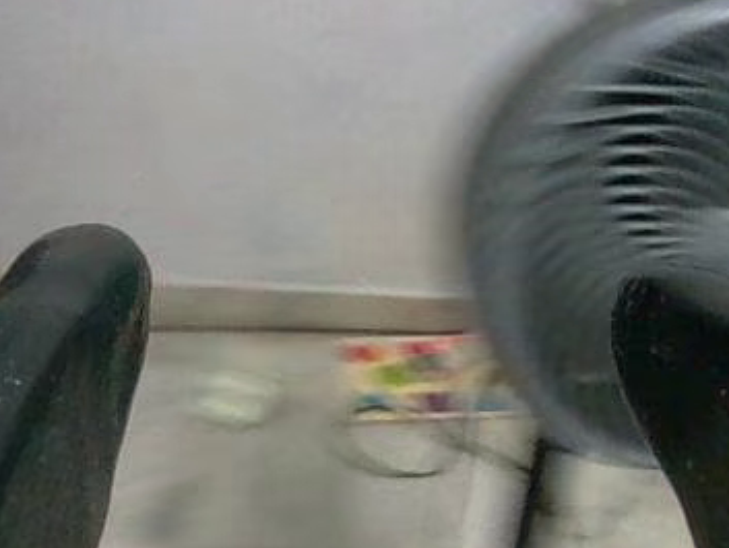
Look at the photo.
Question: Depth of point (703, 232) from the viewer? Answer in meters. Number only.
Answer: 0.431

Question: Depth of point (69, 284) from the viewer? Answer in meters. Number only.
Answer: 0.079

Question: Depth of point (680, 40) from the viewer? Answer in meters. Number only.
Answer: 0.395

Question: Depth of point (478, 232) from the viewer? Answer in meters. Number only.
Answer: 0.435

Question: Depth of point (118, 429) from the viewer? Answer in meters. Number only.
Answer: 0.091

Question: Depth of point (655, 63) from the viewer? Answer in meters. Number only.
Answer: 0.397

